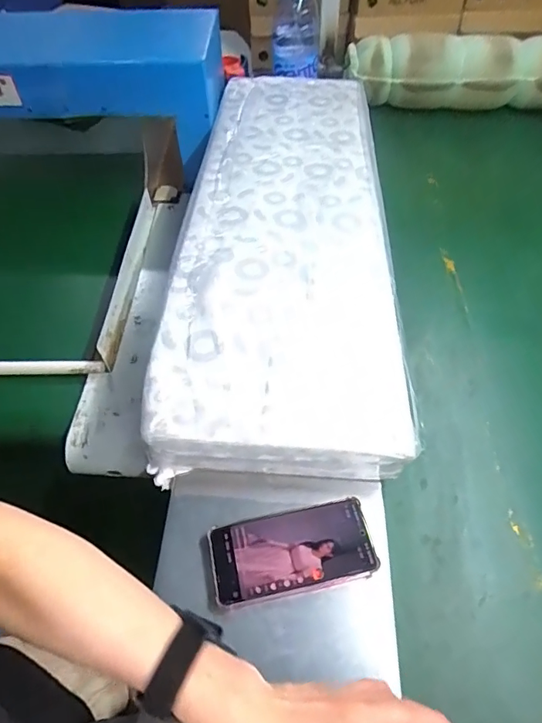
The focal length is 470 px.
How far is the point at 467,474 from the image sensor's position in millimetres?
575

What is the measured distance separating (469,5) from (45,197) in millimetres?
1127

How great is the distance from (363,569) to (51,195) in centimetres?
98.0

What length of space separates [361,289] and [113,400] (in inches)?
15.17

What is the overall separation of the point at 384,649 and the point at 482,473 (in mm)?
245

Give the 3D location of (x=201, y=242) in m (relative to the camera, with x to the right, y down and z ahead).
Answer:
(-0.102, -0.175, 0.696)

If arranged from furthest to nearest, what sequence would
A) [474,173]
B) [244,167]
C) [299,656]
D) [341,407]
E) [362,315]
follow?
[474,173], [244,167], [362,315], [341,407], [299,656]

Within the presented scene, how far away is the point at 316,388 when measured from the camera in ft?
1.772

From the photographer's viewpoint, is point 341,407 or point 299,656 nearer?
point 299,656

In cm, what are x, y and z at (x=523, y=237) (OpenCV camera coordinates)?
(77.6, -38.1, 145.5)

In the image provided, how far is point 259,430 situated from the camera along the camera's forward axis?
502 mm

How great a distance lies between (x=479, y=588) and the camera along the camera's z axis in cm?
49.5

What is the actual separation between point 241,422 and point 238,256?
279mm

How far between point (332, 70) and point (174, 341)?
0.932m

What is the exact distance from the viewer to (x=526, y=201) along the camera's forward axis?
143.0 cm

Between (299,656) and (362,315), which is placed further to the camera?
(362,315)

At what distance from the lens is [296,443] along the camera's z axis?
498 millimetres

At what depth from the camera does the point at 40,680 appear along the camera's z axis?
13.03 inches

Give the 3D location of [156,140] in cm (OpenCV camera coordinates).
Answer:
(-26.4, -50.8, 108.9)

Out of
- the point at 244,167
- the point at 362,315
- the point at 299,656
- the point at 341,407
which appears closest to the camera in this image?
the point at 299,656

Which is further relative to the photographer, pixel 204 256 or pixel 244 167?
pixel 244 167

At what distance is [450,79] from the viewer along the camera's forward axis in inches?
43.14

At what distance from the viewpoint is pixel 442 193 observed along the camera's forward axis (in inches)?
57.37
